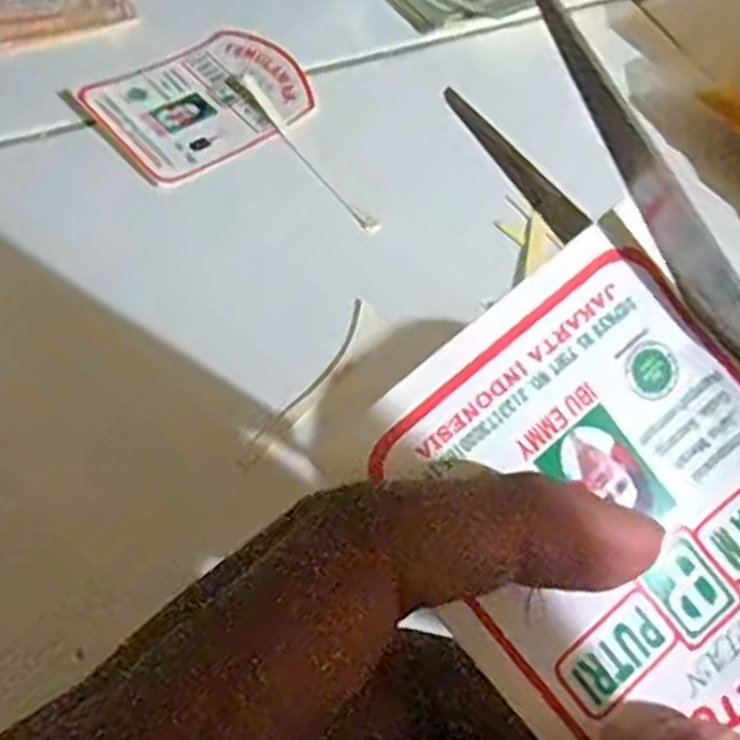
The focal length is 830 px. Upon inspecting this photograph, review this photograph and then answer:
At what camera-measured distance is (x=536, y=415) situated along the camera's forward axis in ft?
0.393

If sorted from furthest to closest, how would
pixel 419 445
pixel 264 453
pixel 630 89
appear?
1. pixel 630 89
2. pixel 264 453
3. pixel 419 445

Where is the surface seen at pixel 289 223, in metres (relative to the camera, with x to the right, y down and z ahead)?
(-0.031, -0.057, 0.333)

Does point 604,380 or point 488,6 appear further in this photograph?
point 488,6

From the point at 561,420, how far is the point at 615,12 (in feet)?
0.943

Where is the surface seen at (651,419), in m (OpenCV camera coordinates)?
(0.042, 0.007, 0.123)

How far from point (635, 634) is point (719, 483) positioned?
0.086ft

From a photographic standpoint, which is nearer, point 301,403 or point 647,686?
point 647,686

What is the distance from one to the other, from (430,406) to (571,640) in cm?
4.0

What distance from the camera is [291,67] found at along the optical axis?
12.18 inches

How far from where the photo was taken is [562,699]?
0.115 metres

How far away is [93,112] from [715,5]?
0.834ft

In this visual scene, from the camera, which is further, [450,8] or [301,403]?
[450,8]

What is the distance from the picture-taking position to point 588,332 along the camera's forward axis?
0.123m

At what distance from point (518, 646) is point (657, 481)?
3.2cm

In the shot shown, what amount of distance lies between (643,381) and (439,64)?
23.6 cm

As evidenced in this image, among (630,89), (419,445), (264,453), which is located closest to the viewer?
(419,445)

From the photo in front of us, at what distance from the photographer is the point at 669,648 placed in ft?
0.390

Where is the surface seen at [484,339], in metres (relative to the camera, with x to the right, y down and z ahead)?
(0.017, -0.004, 0.120)

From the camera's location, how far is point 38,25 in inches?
12.38

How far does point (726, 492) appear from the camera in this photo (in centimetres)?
12.3

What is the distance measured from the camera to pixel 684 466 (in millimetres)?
123

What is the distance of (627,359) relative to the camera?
0.405 ft
